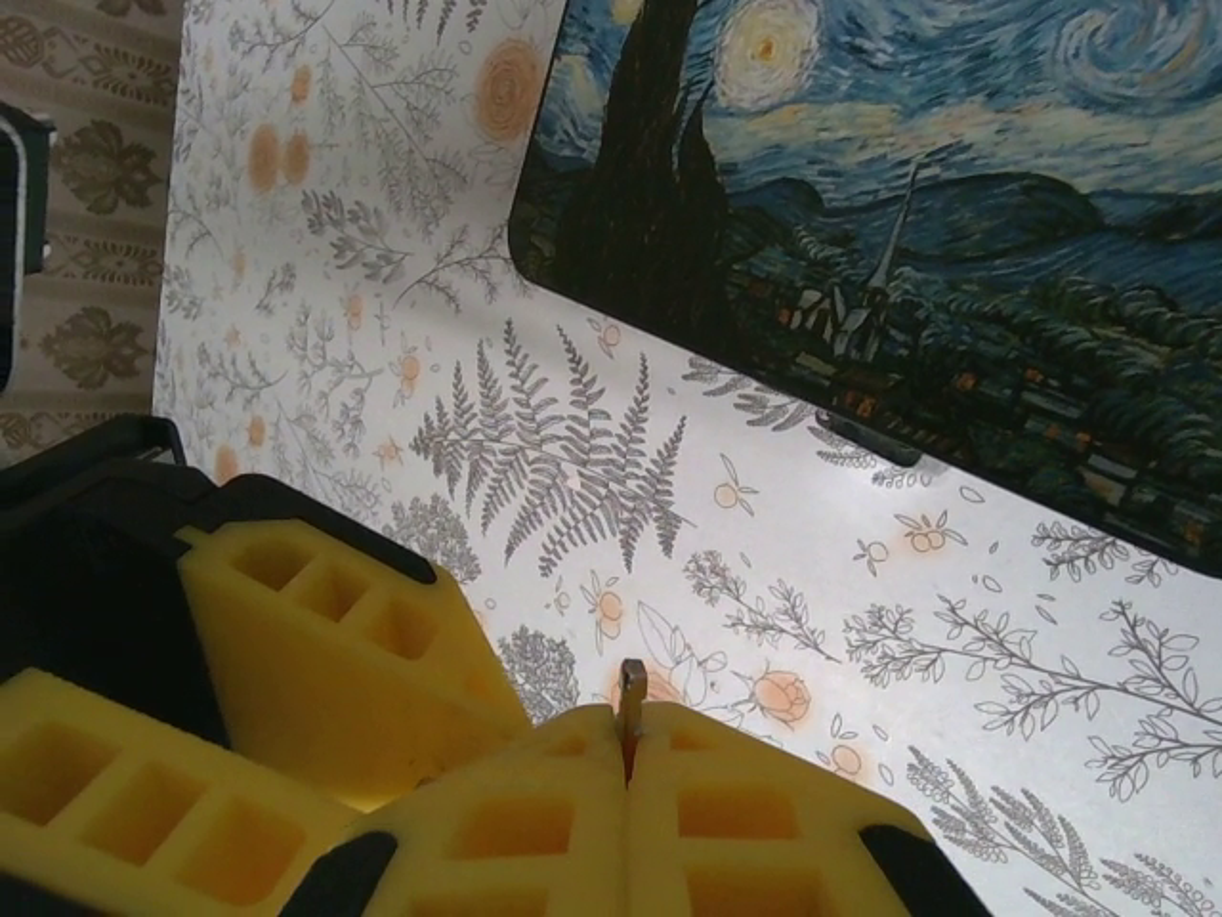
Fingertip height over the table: 139 mm
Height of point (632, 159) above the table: 78 mm
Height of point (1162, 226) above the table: 78 mm
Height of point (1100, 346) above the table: 78 mm
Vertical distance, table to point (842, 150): 78 mm
